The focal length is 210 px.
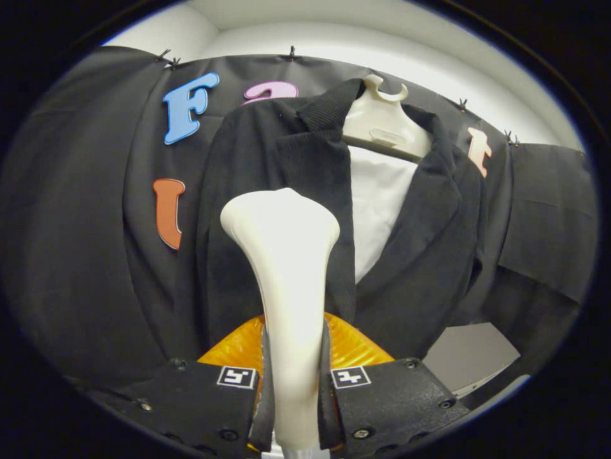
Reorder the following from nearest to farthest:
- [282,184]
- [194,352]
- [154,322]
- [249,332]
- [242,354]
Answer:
[242,354]
[249,332]
[282,184]
[194,352]
[154,322]

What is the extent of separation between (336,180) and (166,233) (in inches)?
29.02

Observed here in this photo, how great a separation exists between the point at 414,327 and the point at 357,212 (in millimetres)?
200

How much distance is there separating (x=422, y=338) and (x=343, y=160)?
0.969 feet

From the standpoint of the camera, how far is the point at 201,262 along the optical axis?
8.25 inches

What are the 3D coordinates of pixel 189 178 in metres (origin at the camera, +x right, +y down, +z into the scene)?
(-0.421, -0.215, 0.645)

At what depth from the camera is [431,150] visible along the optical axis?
206mm

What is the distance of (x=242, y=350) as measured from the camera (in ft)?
0.27

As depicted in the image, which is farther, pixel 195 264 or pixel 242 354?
pixel 195 264

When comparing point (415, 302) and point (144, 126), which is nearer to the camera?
point (415, 302)

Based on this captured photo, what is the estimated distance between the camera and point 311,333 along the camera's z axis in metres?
0.10

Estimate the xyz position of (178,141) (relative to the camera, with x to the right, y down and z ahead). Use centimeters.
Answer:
(-49.3, -39.7, 61.6)

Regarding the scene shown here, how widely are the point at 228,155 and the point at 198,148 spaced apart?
0.59 metres

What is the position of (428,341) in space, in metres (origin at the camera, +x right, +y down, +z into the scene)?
(0.189, 0.194, 0.223)

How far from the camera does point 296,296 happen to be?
0.374 ft

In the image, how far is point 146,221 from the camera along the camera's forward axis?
2.064 feet

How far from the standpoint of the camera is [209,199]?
0.20 metres

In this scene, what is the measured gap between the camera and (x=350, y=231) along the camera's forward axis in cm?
19.2

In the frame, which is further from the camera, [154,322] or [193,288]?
[154,322]

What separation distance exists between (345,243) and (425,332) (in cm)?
21.1

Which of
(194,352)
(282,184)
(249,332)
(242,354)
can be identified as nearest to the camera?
(242,354)

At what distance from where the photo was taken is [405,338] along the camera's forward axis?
22.2cm

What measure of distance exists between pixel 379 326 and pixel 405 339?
62 mm
